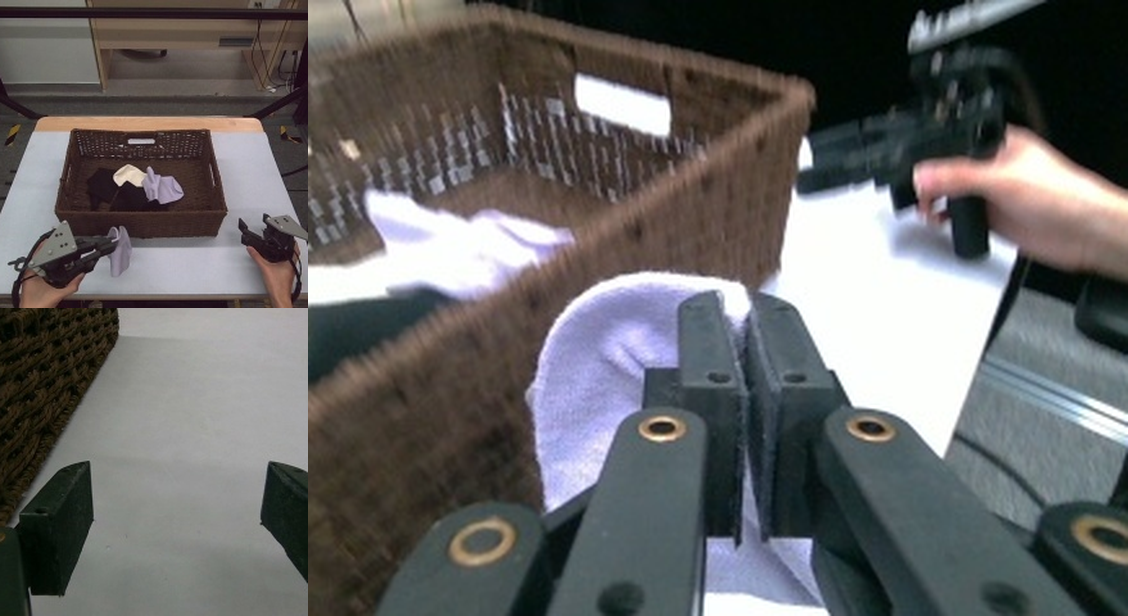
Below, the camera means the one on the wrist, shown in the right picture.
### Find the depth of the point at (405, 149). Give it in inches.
roughly 14.7 in

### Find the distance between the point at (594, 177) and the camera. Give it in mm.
roughly 421 mm

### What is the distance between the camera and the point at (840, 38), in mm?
roughly 1184 mm

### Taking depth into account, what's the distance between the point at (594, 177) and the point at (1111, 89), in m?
roughly 0.956 m

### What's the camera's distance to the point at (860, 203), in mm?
roughly 486 mm

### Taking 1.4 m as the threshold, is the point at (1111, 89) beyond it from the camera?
no

